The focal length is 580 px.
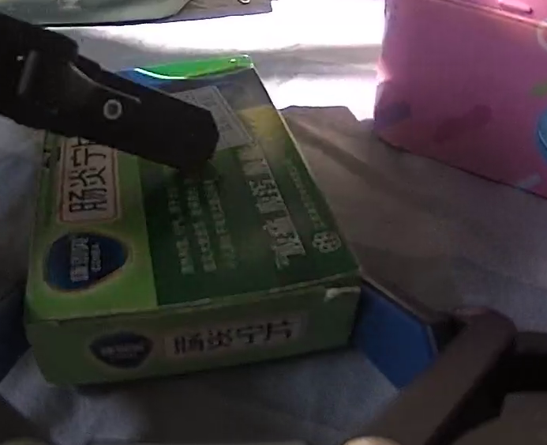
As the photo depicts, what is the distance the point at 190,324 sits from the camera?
11.1cm

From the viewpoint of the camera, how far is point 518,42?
173 millimetres

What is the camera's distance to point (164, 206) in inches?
5.02

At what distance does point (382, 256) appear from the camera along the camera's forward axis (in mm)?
180

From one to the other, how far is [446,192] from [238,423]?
0.371 ft

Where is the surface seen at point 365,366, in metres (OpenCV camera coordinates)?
(0.024, 0.037, 0.147)

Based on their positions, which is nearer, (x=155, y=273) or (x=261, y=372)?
(x=155, y=273)

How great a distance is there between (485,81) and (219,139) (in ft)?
0.335

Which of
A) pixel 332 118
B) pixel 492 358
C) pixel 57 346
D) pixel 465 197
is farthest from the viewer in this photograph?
pixel 332 118

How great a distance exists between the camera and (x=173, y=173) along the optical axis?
0.446 ft

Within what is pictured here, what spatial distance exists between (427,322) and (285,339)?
0.031 metres

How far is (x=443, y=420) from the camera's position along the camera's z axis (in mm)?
68

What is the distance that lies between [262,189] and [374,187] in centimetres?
8.1

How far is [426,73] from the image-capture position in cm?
19.8

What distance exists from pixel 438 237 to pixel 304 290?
3.41 inches

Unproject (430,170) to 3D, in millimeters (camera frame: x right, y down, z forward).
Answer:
(59, -18, 214)

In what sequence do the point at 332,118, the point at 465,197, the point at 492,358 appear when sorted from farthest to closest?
the point at 332,118
the point at 465,197
the point at 492,358

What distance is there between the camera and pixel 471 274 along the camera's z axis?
0.174 meters

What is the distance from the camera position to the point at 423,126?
0.212 metres

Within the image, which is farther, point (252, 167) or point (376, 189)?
point (376, 189)

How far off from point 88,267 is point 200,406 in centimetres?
4.7

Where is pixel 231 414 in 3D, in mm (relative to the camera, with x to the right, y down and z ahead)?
(-9, 46, 135)

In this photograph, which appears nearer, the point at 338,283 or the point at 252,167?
the point at 338,283
